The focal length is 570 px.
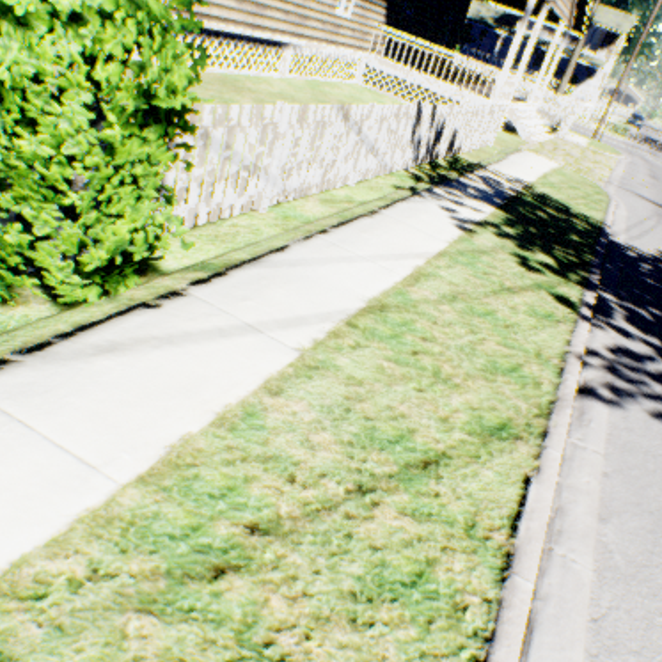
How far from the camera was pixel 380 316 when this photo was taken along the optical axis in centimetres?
530

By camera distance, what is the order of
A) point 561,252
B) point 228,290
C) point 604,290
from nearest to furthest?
point 228,290
point 604,290
point 561,252

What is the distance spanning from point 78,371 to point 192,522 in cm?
132

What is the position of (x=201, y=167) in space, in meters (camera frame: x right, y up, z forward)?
(-1.21, 1.58, 5.61)

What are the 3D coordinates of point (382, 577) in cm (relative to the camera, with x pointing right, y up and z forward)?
(28, -125, 290)

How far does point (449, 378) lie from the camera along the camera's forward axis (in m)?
4.69

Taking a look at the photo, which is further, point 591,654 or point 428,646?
point 591,654

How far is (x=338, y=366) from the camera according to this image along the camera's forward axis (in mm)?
4418

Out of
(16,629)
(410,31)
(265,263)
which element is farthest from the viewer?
(410,31)

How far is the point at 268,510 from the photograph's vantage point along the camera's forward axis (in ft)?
10.2

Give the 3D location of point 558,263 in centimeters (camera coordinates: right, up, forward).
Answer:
(351, 105, 833)

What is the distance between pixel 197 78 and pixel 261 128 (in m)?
2.09

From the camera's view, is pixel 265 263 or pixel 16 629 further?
pixel 265 263

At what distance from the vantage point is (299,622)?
8.58 feet

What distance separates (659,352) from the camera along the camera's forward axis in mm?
6738

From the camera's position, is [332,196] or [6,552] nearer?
[6,552]

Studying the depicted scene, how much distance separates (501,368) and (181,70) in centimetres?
349

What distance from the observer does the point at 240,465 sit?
3319 millimetres

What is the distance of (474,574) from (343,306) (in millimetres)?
2811

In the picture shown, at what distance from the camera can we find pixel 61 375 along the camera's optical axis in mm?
3605

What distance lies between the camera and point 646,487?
4.29m

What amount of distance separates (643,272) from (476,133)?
6.73 metres

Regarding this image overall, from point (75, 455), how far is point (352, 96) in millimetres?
16411
